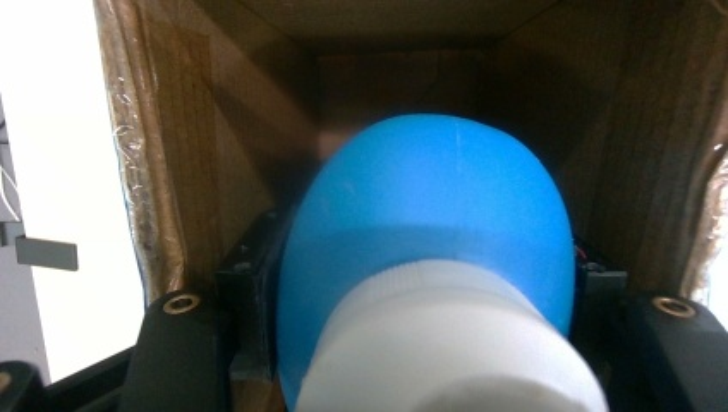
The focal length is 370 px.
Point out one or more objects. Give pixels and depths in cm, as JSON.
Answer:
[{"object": "cardboard box", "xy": [206, 129], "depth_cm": 7.1}, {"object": "blue bottle", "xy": [430, 224], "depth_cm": 6.2}]

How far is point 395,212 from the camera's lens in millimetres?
62

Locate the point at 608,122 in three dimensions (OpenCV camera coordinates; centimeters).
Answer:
(5.2, -1.8, 7.9)

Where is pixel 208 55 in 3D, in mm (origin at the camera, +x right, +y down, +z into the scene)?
(-30, -29, 71)

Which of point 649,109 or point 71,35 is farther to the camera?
point 71,35

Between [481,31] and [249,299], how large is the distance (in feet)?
0.478

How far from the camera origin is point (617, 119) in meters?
0.083

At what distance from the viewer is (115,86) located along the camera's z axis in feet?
0.166

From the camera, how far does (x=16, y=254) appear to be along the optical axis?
0.905 ft

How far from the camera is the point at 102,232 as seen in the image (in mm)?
266

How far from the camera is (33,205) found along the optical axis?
26.5 centimetres

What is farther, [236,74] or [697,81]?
[236,74]

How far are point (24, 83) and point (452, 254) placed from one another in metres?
0.313

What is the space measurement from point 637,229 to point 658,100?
2.6 cm

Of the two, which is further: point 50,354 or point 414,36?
point 50,354

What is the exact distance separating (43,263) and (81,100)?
12.8 cm

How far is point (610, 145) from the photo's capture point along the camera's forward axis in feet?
0.240

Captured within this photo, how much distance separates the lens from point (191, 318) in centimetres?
6.1
